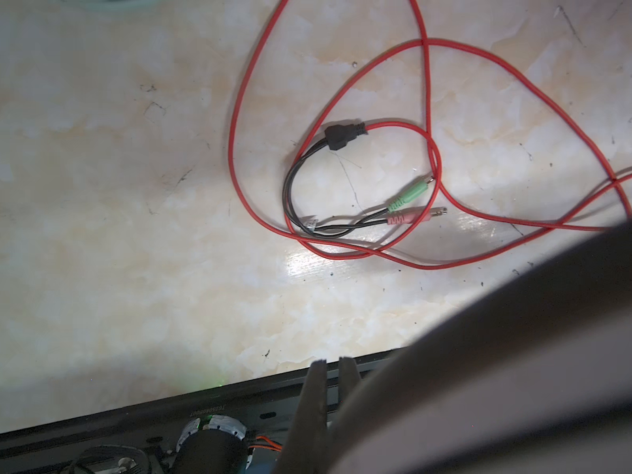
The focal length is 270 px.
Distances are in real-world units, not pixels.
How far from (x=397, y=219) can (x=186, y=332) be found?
205 mm

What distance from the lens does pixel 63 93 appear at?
184mm

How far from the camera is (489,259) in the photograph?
226 mm

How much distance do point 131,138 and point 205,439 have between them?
0.786 feet

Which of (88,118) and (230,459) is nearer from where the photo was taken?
(88,118)

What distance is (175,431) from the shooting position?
0.265 m

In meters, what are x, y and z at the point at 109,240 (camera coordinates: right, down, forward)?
(-0.162, 0.002, 0.217)

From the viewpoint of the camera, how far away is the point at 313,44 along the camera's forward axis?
17.5cm

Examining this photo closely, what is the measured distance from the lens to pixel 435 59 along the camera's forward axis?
17.7 cm

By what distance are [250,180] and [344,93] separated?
91 millimetres

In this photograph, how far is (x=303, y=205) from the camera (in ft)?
0.690

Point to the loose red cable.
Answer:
(423, 40)

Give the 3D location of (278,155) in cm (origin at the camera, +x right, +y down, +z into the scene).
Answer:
(-2.8, -5.7, 19.8)

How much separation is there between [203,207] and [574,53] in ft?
0.966

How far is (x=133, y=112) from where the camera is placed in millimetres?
188

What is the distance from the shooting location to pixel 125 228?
0.214 meters

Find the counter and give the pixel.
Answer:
(70, 206)

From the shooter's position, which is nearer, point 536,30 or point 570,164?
point 536,30
